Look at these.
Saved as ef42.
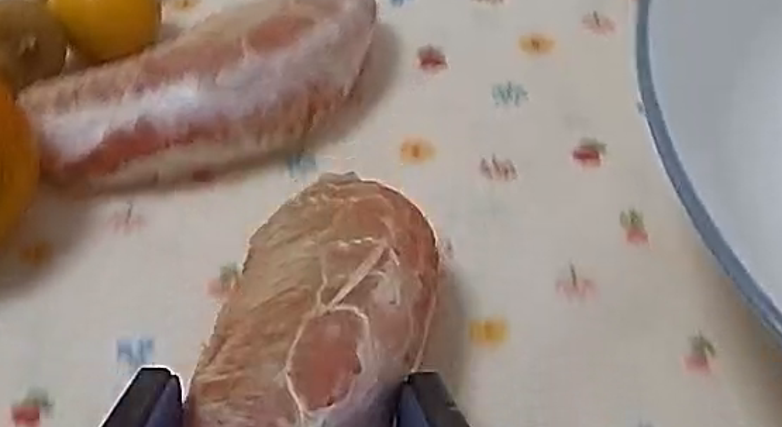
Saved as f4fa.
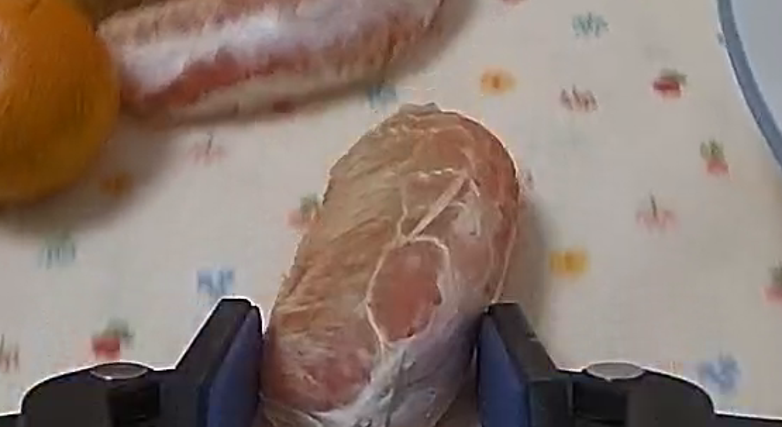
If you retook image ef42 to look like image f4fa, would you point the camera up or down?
Down
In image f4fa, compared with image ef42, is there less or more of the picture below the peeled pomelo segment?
More
